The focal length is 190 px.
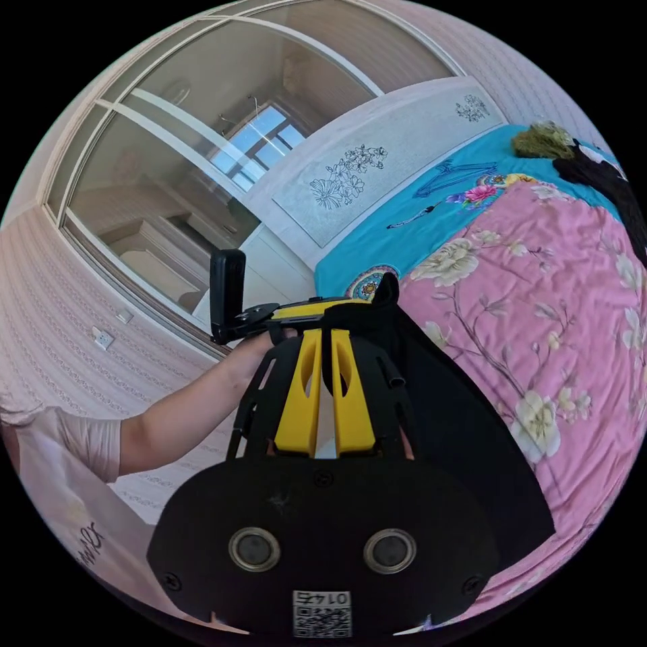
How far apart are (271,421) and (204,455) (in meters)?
1.31

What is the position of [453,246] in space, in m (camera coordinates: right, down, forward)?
(0.360, -0.230, 0.420)

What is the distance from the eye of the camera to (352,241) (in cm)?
82.3

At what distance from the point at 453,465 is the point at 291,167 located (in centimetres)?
111.9

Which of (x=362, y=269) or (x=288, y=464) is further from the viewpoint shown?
(x=362, y=269)

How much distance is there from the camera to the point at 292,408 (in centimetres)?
7.1

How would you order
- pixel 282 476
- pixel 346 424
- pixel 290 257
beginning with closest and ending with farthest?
pixel 282 476, pixel 346 424, pixel 290 257

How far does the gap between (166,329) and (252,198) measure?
3.637 feet

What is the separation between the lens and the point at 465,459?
18.0 cm

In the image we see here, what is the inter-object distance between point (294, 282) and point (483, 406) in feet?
3.65

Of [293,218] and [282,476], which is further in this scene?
[293,218]

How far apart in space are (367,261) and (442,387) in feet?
1.77

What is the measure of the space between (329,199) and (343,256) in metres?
0.30

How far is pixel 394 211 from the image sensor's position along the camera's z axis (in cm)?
73.3

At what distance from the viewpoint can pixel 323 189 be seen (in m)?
0.75

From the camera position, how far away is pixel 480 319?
276mm

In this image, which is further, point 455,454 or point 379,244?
point 379,244

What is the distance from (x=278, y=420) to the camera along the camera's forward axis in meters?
0.07

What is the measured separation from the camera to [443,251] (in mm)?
438

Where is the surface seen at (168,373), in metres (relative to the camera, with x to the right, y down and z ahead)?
(-1.022, 0.286, 0.987)

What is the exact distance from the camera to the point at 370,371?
0.282 feet

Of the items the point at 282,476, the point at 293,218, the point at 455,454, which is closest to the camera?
the point at 282,476

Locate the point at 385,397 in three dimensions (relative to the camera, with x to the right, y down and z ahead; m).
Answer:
(0.026, 0.028, 0.074)
